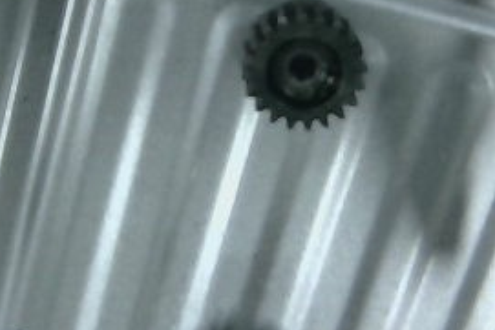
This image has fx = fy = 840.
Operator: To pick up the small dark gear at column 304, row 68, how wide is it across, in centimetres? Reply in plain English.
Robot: The breadth of the small dark gear at column 304, row 68 is about 2 centimetres.
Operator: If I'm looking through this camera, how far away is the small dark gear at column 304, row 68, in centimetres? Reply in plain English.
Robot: Looking through the camera, the small dark gear at column 304, row 68 is about 15 centimetres away.
